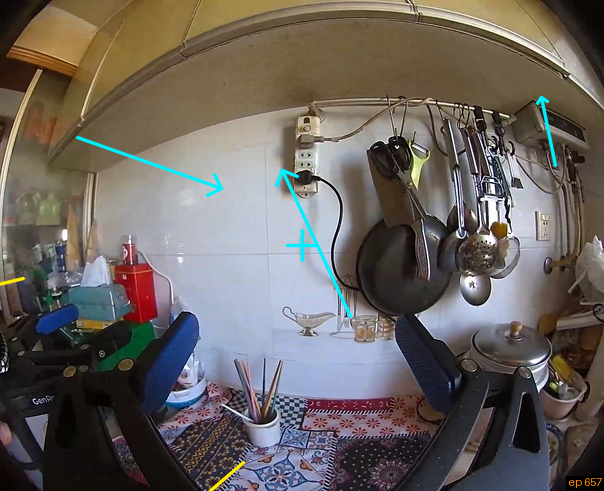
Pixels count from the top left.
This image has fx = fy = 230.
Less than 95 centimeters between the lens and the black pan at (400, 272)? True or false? true
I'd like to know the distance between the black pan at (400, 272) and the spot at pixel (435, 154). 31.3 centimeters
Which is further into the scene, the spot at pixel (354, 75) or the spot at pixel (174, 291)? the spot at pixel (174, 291)
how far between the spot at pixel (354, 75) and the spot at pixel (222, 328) 73.4 centimeters
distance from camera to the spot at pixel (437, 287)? 44.0 centimeters
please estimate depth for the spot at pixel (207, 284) 63.3 centimeters
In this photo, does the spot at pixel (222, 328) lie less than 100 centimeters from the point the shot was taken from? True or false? true
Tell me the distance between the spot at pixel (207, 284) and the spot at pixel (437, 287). 59.8 centimeters
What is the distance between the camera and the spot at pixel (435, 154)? 46.9 centimeters
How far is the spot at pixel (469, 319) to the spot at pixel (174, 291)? 87.5 centimeters
